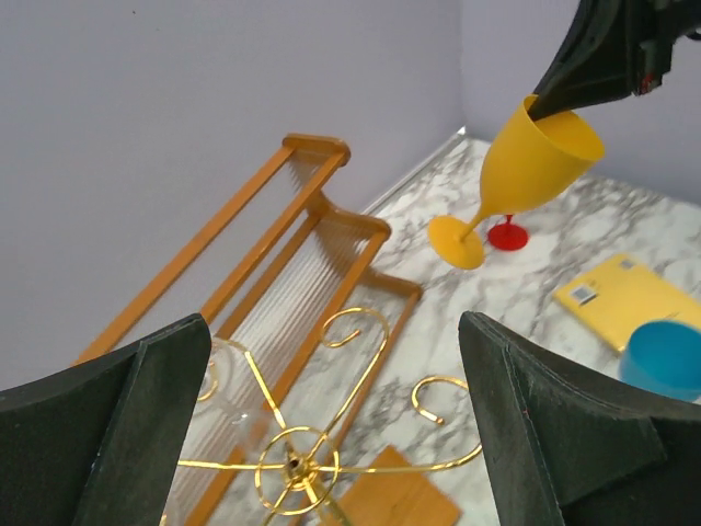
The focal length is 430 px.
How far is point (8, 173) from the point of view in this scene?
484mm

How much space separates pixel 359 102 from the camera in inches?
31.84

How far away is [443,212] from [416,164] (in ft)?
0.601

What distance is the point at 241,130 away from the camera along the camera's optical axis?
66.5cm

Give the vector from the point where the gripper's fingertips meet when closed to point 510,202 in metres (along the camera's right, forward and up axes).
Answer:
(0.150, 0.242, 0.079)

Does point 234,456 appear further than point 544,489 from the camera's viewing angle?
Yes

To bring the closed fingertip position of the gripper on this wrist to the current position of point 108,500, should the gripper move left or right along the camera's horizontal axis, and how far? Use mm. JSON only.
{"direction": "left", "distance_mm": 43}

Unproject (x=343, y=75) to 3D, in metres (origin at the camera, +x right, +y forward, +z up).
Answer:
(-0.020, 0.755, 0.342)

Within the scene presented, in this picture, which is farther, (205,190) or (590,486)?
(205,190)

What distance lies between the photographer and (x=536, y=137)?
34.1 centimetres

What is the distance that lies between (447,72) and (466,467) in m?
0.802

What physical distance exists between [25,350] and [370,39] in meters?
0.729

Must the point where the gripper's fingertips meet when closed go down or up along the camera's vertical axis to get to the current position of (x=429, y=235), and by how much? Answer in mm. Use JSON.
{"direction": "up", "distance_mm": 55}

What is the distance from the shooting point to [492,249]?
0.795 metres

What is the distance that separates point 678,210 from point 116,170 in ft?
3.019

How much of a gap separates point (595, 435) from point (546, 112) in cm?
38.1

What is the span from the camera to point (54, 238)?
0.545 metres

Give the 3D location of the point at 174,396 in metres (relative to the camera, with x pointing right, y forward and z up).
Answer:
(-0.050, 0.119, -0.035)

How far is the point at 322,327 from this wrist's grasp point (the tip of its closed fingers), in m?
0.414

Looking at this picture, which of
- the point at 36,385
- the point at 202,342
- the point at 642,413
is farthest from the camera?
the point at 202,342

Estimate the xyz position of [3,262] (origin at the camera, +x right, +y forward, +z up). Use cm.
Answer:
(-42.7, 51.7, 0.8)

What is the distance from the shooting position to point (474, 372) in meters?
0.133

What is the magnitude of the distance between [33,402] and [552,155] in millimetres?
360

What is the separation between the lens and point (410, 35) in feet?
2.703

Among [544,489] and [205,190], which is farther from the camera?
[205,190]

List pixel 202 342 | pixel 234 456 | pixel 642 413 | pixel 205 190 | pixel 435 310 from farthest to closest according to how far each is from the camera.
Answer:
1. pixel 435 310
2. pixel 205 190
3. pixel 234 456
4. pixel 202 342
5. pixel 642 413

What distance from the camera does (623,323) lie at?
630 mm
